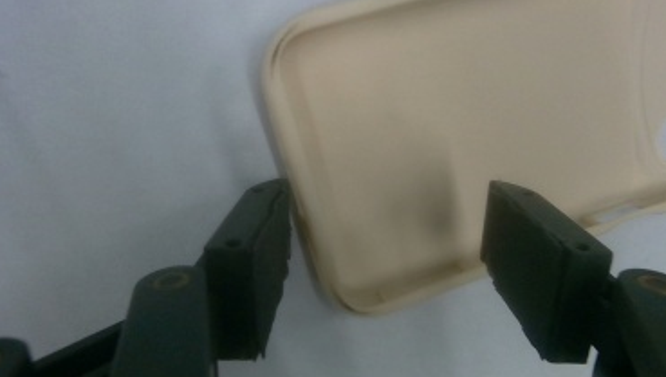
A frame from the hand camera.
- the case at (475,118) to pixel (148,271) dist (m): 0.102
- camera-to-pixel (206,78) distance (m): 0.099
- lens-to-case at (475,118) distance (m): 0.115
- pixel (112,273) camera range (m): 0.107
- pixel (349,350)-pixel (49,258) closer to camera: pixel (49,258)
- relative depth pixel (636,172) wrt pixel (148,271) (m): 0.022
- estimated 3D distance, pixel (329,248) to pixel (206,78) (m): 0.057
